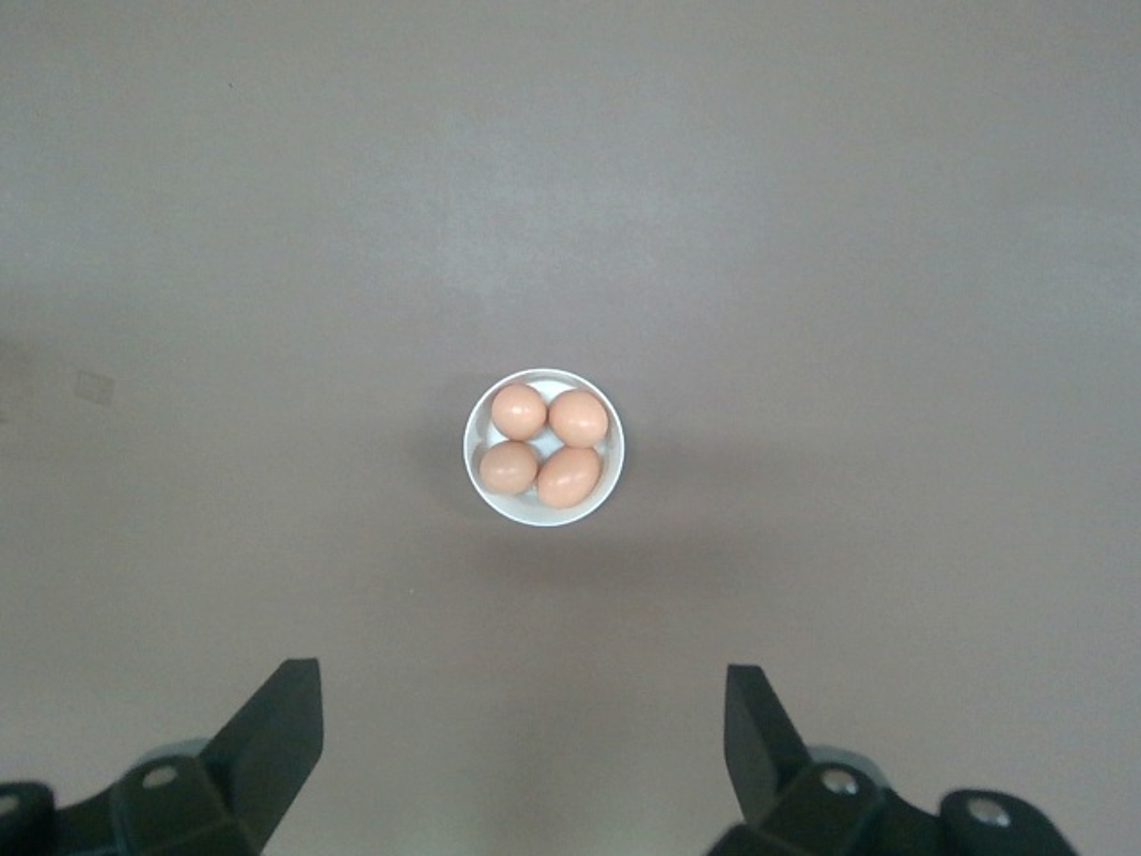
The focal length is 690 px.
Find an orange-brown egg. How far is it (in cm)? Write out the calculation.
Location: (517, 405)
Edge pixels: (499, 391), (538, 430)
Size in the image = √((538 - 499)² + (430 - 391)²) = 55 px
True size ≈ 4.0 cm
Distance from the camera = focal length × true size / size in the image = 690 × 4.0 / 55 = 50.2 cm
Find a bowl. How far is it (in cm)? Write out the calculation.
Location: (553, 382)
Edge pixels: (464, 447), (623, 447)
Size in the image = 623 - 464 = 159 px
True size ≈ 12.0 cm
Distance from the camera = focal length × true size / size in the image = 690 × 12.0 / 159 = 52.1 cm
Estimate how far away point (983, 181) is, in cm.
52.5
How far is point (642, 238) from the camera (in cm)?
53.3
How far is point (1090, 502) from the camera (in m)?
0.567
